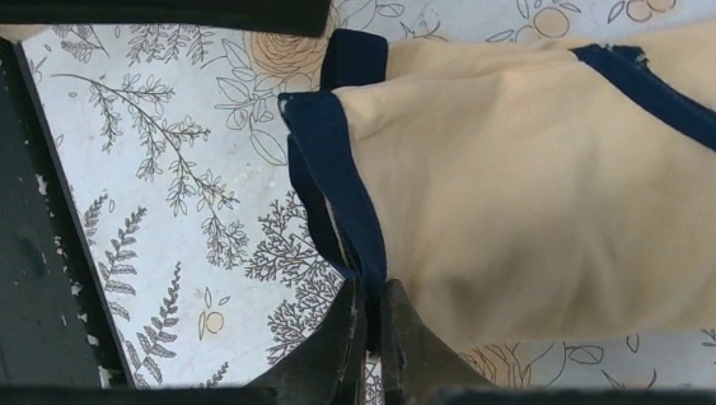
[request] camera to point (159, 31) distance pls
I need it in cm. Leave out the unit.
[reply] 24.0
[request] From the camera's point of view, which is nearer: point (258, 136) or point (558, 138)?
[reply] point (558, 138)
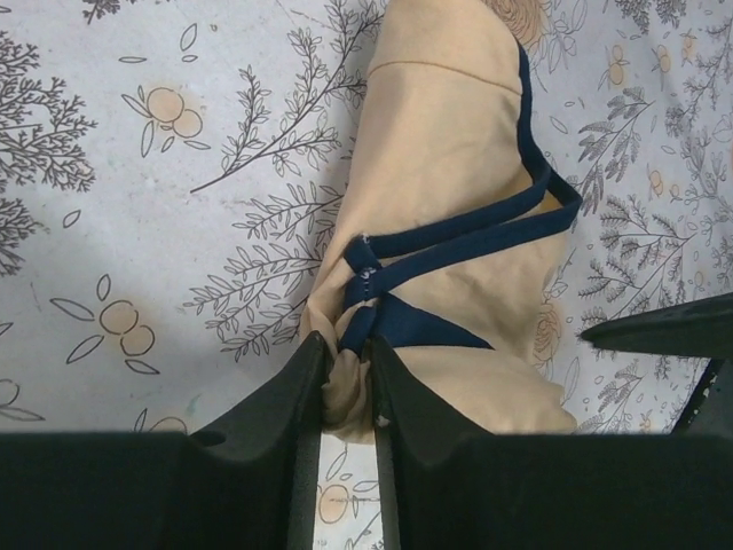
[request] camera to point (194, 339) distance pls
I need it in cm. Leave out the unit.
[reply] 14.1
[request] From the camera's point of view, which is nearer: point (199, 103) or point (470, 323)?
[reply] point (199, 103)
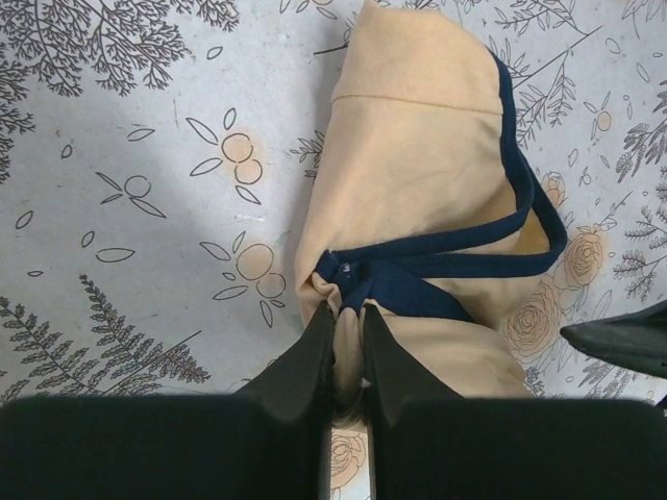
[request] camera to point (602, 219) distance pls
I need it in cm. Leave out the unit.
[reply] 20.9
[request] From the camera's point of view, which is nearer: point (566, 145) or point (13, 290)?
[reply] point (13, 290)
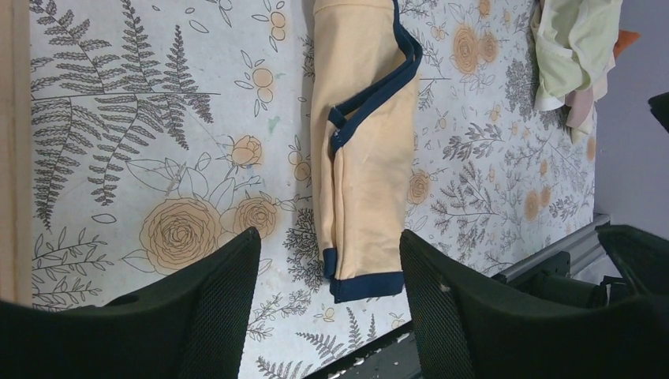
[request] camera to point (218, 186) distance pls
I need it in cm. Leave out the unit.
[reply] 18.6
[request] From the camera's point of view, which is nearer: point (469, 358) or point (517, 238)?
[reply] point (469, 358)
